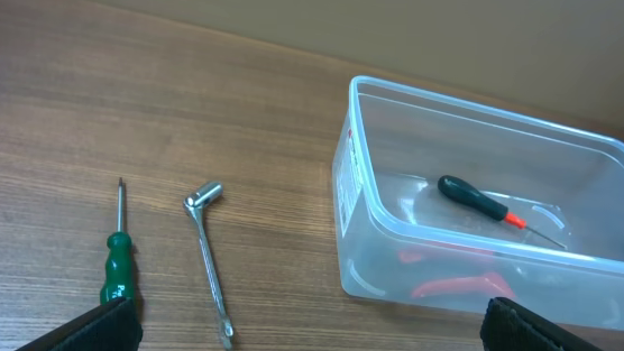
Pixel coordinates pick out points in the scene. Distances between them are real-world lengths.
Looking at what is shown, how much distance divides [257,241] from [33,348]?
23.0 cm

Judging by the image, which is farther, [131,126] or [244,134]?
[244,134]

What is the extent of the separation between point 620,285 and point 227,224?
11.58 inches

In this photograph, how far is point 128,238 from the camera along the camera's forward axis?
0.835 ft

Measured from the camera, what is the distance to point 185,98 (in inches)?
16.52

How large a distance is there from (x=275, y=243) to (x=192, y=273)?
69mm

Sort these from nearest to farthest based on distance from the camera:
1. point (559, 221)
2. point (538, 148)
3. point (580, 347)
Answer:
point (580, 347) → point (538, 148) → point (559, 221)

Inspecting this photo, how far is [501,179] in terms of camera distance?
414 mm

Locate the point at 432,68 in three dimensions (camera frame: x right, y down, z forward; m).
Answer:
(0.208, -0.183, 0.631)

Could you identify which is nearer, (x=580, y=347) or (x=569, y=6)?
(x=580, y=347)

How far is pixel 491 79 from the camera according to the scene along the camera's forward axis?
64.4cm

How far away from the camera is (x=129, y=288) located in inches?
8.79

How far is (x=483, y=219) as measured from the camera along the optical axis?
38.8cm

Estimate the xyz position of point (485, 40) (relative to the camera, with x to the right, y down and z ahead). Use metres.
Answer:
(0.284, -0.220, 0.598)

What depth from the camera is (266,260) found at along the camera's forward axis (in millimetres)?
283

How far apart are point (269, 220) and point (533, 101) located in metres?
0.605

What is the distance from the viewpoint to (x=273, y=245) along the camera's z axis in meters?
0.295

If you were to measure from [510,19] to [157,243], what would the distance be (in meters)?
0.603

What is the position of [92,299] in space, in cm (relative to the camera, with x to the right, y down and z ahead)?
(-14.0, 7.9, 22.8)

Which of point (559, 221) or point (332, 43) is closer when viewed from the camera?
point (559, 221)

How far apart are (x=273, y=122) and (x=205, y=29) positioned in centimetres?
24.8

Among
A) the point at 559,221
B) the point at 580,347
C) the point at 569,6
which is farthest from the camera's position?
the point at 569,6

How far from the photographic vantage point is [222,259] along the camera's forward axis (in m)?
0.274
